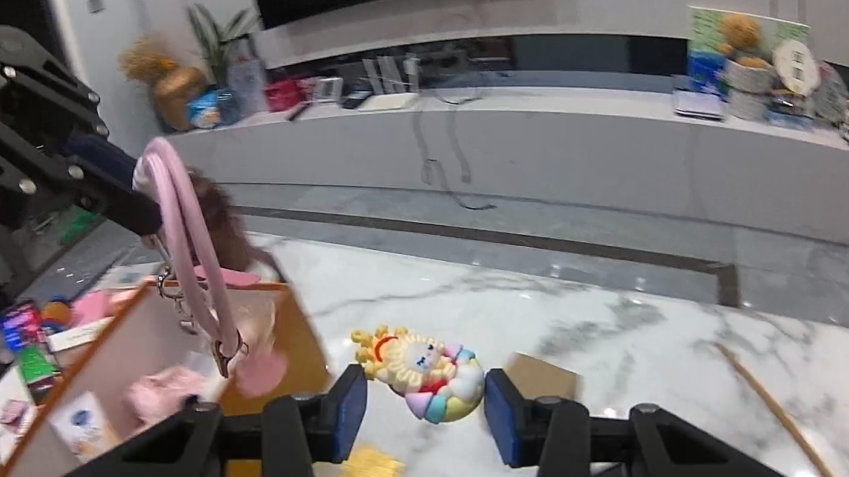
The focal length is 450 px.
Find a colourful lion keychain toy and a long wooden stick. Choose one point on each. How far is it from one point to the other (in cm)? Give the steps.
Colourful lion keychain toy: pixel (439, 380), depth ~ 14.3 cm
Long wooden stick: pixel (752, 380), depth ~ 31.5 cm
Gap across the image ~ 28.8 cm
Depth gap = 31.5 - 14.3 = 17.2 cm
Distance = sqrt(gap across the image**2 + depth gap**2) = sqrt(28.8**2 + 17.2**2) = 33.5 cm
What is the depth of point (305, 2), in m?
1.473
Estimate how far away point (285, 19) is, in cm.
156.0
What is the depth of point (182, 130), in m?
2.132
